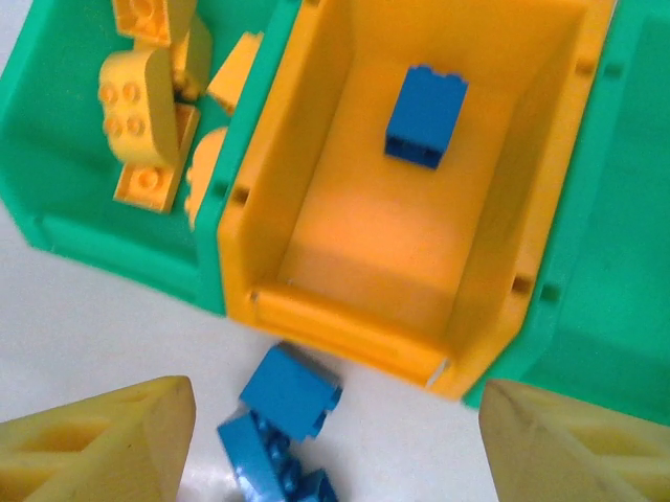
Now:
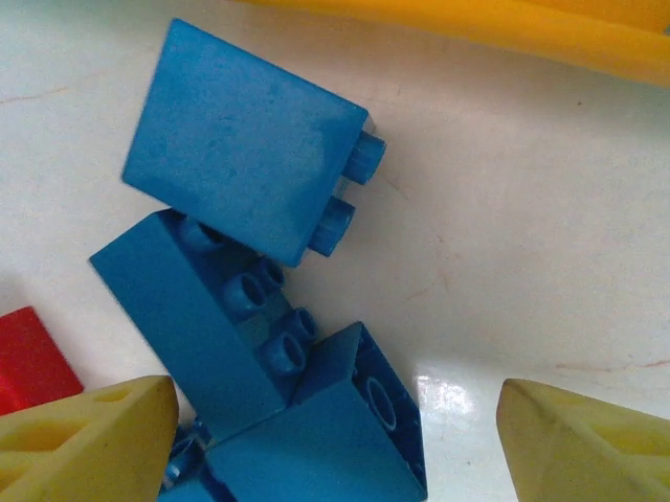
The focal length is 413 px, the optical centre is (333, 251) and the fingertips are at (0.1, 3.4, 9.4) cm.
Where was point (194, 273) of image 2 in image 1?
[260, 440]
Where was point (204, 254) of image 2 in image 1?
[264, 432]
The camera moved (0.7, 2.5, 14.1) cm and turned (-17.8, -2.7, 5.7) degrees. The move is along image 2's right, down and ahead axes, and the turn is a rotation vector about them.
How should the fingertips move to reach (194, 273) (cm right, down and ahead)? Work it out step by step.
Same point in image 1: (260, 440)
Lens distortion: small
Without the rotation = (260, 440) rotated by (17.8, 2.7, -5.7) degrees = (297, 304)
Disparity in x = 297 - 194 = 103 px
Pixels from centre = 297 - 333 = -36 px
Depth = (focal length * move right - pixels from centre * move ahead) / disparity = (413 * 0.7 - (-36) * 14.1) / 103 = (289.1 - (-507.6)) / 103 = 796.7 / 103 = 7.7 cm
Right of the camera = (x - centre x) * depth / focal length = (194 - 333) * 7.7 / 413 = -2.6 cm
Down from the camera = (y - centre y) * depth / focal length = (273 - 251) * 7.7 / 413 = 0.4 cm
Offset = (right, down, depth) - fingertips = (-2.6, 0.4, 7.7) - (0.1, 3.4, 9.4) = (-2.7, -3.0, -1.7) cm
Would closing now pinch that exact spot? no
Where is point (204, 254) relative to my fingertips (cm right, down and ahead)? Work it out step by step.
Same point in image 1: (264, 432)
Lens distortion: small
Without the rotation = (264, 432) rotated by (17.8, 2.7, -5.7) degrees = (299, 297)
Disparity in x = 299 - 204 = 95 px
Pixels from centre = 299 - 333 = -34 px
Depth = (focal length * move right - pixels from centre * move ahead) / disparity = (413 * 0.7 - (-34) * 14.1) / 95 = (289.1 - (-479.4)) / 95 = 768.5 / 95 = 8.1 cm
Right of the camera = (x - centre x) * depth / focal length = (204 - 333) * 8.1 / 413 = -2.5 cm
Down from the camera = (y - centre y) * depth / focal length = (254 - 251) * 8.1 / 413 = 0.1 cm
Offset = (right, down, depth) - fingertips = (-2.5, 0.1, 8.1) - (0.1, 3.4, 9.4) = (-2.6, -3.3, -1.3) cm
Would closing now pinch that exact spot? no
